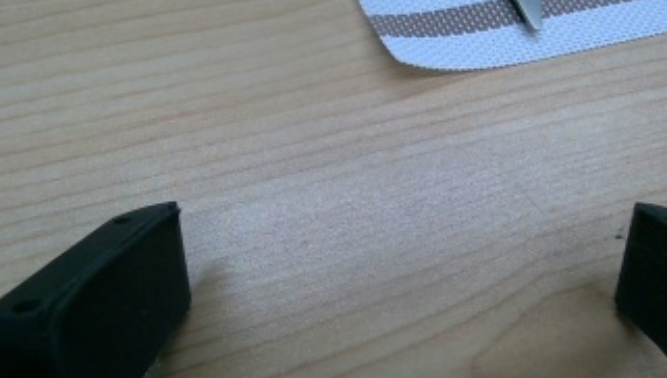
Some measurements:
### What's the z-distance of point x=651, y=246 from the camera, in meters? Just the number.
0.074

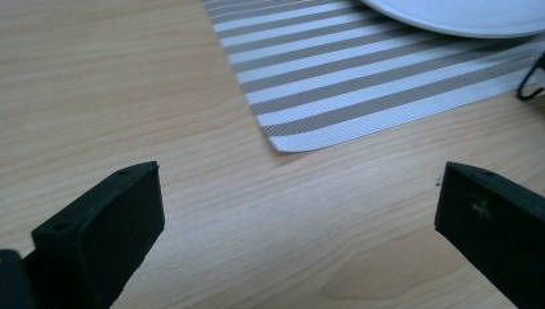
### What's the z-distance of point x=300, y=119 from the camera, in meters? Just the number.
0.183

